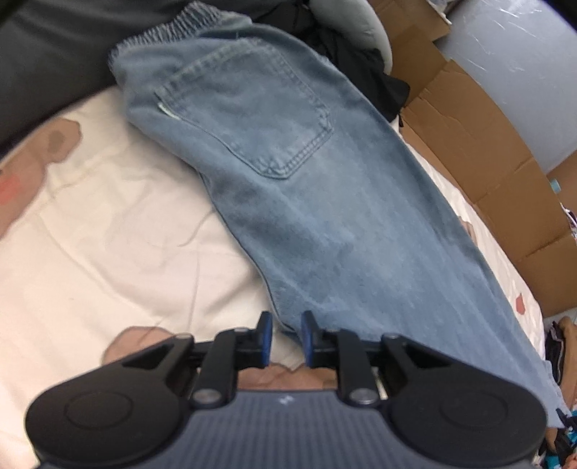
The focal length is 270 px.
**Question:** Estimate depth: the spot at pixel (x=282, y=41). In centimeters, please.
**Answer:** 23.0 centimeters

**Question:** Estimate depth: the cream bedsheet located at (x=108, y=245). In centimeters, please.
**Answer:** 15.8 centimeters

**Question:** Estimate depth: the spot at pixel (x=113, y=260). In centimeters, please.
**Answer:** 15.6 centimeters

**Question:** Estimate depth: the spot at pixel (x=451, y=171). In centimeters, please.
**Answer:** 51.2 centimeters

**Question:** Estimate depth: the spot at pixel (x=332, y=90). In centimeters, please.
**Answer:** 26.5 centimeters

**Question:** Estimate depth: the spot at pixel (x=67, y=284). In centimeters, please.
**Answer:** 13.7 centimeters

